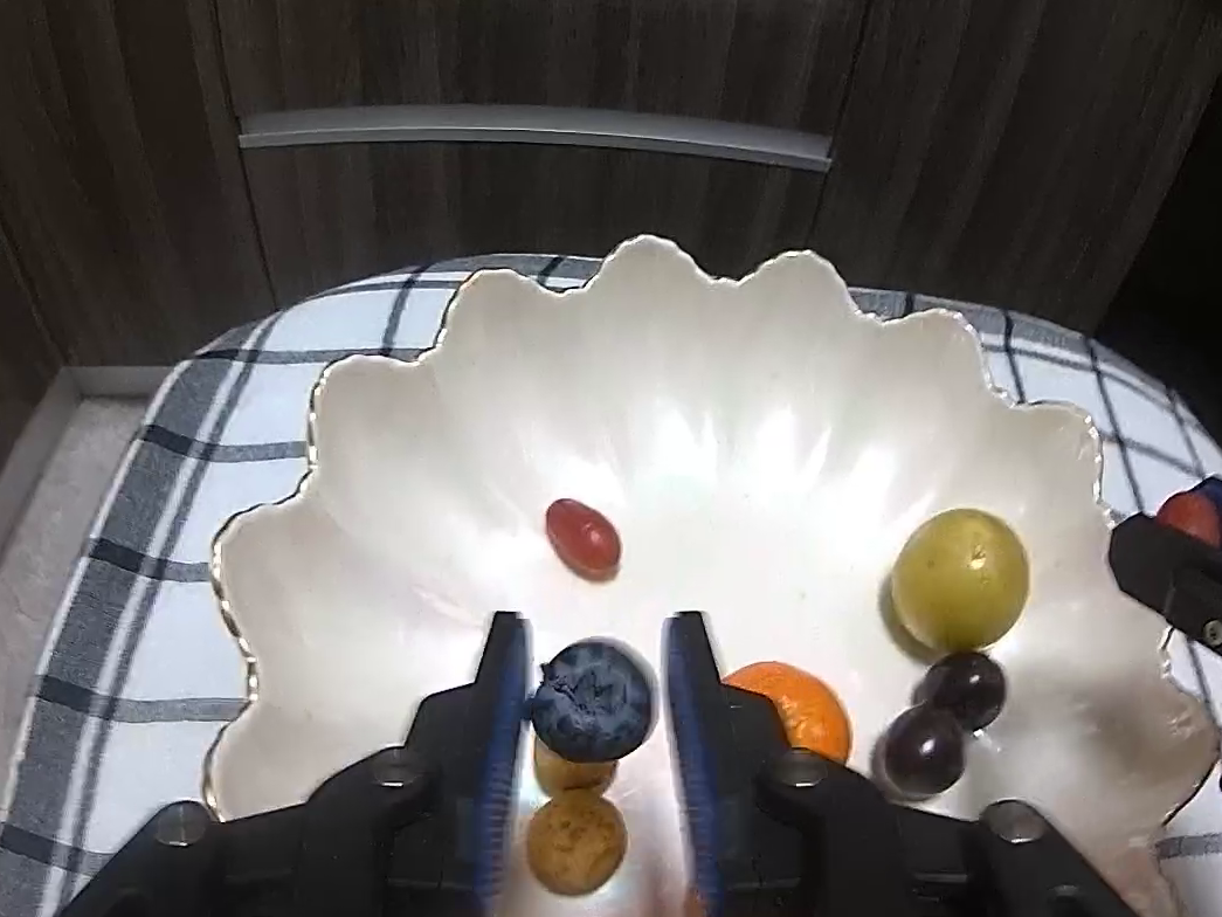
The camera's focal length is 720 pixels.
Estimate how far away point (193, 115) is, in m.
0.57
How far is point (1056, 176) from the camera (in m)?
0.61
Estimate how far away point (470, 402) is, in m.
0.23
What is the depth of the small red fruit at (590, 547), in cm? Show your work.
Real size ~ 3.1 cm
Opposite edges: (549, 506), (617, 574)
Size in pixels = sqrt((617 - 549)**2 + (574 - 506)**2) = 96 px
Distance from the camera = focal length * real size / size in pixels = 720 * 3.1 / 96 = 23.2 cm
